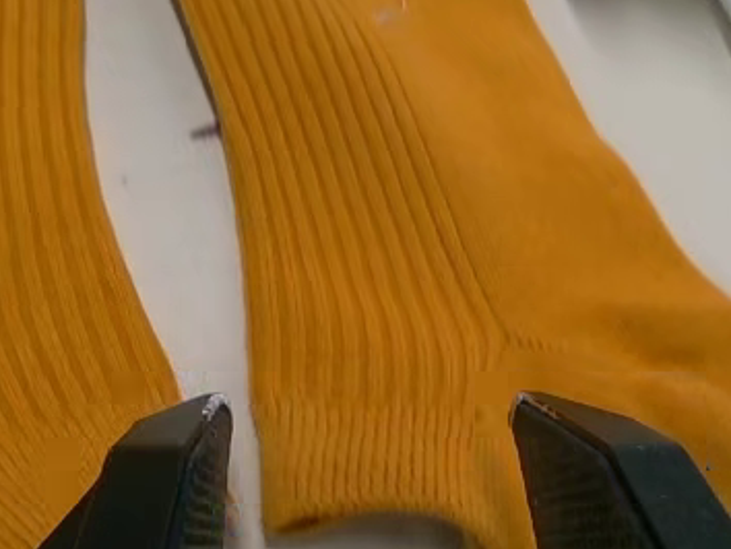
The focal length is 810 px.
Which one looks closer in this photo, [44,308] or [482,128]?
[44,308]

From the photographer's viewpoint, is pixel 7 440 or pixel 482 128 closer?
pixel 7 440

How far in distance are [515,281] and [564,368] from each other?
15mm

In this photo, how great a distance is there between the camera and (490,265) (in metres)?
0.128

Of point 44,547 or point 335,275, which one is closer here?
point 44,547

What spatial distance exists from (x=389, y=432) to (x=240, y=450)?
0.070 feet

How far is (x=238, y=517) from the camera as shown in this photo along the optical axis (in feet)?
0.354

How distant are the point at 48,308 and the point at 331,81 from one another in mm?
64

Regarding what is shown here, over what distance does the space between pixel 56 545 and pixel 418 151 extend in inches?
3.69

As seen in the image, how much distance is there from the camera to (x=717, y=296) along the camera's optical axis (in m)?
0.139

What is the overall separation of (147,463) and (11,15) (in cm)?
9.7

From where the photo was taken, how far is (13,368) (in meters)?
0.106

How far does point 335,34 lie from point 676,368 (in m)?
0.083

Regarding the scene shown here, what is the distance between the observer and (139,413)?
10.9 centimetres

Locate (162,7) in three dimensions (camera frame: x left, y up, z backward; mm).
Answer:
(38, 50, -151)

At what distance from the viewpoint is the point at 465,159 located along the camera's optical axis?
14.1cm

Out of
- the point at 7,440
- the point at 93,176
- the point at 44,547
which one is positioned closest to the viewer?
the point at 44,547

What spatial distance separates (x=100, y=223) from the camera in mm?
123

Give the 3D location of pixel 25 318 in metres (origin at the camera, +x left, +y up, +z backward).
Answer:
(0.048, -0.006, -0.110)

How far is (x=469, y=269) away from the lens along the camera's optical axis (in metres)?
0.128

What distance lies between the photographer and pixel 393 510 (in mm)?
113

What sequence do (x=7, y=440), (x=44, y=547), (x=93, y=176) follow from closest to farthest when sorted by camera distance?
(x=44, y=547) → (x=7, y=440) → (x=93, y=176)

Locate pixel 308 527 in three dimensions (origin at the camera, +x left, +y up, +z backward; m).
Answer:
(0.008, -0.035, -0.110)
